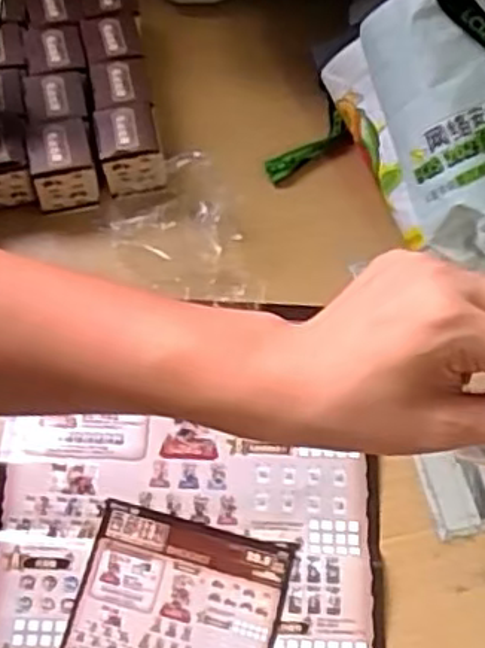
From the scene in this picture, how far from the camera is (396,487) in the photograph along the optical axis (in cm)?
95.3

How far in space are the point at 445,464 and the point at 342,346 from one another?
63.9 cm

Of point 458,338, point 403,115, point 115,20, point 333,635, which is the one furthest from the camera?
point 115,20

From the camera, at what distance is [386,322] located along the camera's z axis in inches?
14.17

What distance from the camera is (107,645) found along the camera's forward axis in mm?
873

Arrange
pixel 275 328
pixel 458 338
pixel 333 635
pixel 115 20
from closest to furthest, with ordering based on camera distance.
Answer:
1. pixel 458 338
2. pixel 275 328
3. pixel 333 635
4. pixel 115 20

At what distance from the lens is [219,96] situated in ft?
3.858

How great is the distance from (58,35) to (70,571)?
68.4 cm

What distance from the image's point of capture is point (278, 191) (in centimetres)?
112.6

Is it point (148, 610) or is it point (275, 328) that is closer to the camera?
point (275, 328)

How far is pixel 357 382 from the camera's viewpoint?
36.0 centimetres

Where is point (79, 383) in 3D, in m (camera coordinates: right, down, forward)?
(-0.080, 0.029, 0.412)

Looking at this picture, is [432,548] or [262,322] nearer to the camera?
[262,322]

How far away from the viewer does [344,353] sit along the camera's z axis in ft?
1.204

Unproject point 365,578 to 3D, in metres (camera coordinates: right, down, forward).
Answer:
(0.132, 0.275, 0.915)

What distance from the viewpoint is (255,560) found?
0.908 m

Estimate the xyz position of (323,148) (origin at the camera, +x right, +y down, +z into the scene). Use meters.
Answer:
(0.110, -0.240, 1.150)

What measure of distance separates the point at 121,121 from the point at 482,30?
1.439ft

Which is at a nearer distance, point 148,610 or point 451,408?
point 451,408

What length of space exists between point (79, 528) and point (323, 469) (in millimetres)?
279

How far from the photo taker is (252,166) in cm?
114.8

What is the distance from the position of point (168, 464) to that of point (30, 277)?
0.552 meters

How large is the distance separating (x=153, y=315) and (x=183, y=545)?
551mm
